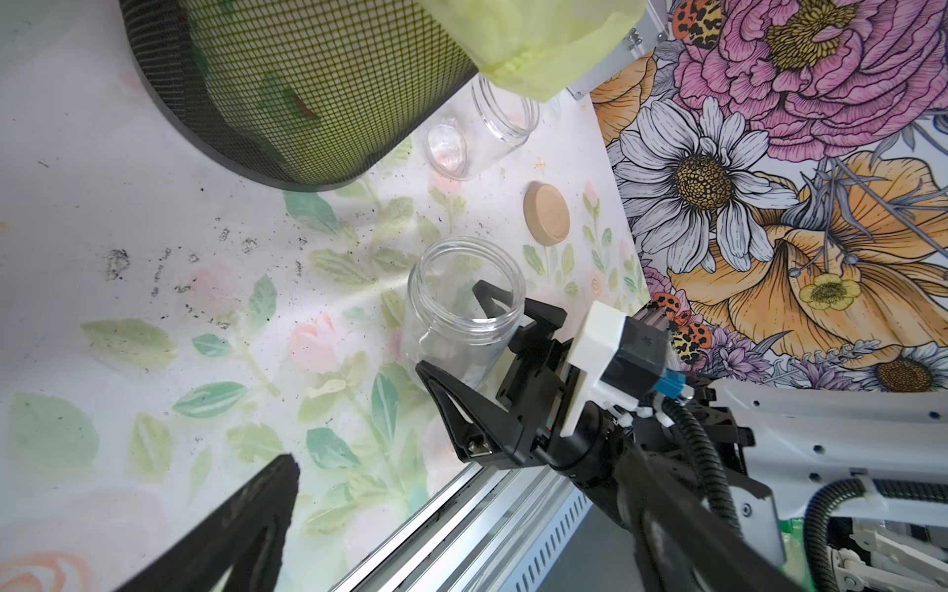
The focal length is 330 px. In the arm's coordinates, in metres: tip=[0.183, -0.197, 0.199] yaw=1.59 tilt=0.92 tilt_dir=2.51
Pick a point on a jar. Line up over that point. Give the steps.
Jar: at (449, 329)
Where the gripper would land: (299, 408)
Gap right in the image ≈ 0.070 m
Gap up in the image ≈ 0.051 m
Image right, in the arm's axes = (cos(yaw), sin(yaw)) = (cos(1.59), sin(1.59)) = (-0.019, 1.000)
Image up, in the arm's axes = (-sin(yaw), cos(yaw)) = (-1.000, -0.019)
Move = gap right × image right + gap up × image up = 0.070 × (-0.019, 1.000) + 0.051 × (-1.000, -0.019) = (-0.052, 0.069) m
Goal = tip + move = (0.183, -0.197) + (-0.052, 0.069) = (0.131, -0.128) m
Length of the move = √((-0.052)² + 0.069²) = 0.086 m
Lined up before moving (within 0.02 m)? 0.086 ≥ 0.02, so no
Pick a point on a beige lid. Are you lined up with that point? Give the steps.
Beige lid: at (544, 204)
Where the gripper would land: (299, 408)
Gap right in the image ≈ 0.294 m
Gap up in the image ≈ 0.233 m
Image right, in the arm's axes = (cos(yaw), sin(yaw)) = (cos(1.59), sin(1.59)) = (-0.019, 1.000)
Image up, in the arm's axes = (-sin(yaw), cos(yaw)) = (-1.000, -0.019)
Move = gap right × image right + gap up × image up = 0.294 × (-0.019, 1.000) + 0.233 × (-1.000, -0.019) = (-0.239, 0.290) m
Goal = tip + move = (0.183, -0.197) + (-0.239, 0.290) = (-0.056, 0.093) m
Length of the move = √((-0.239)² + 0.290²) = 0.376 m
Lined up (within 0.02 m)? 0.376 ≥ 0.02, so no
